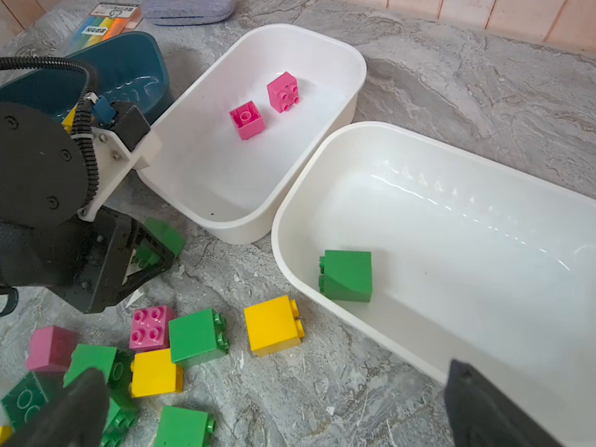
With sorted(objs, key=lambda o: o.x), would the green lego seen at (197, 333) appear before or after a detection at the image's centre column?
before
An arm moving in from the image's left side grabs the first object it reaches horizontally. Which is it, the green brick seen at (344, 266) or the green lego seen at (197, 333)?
the green lego
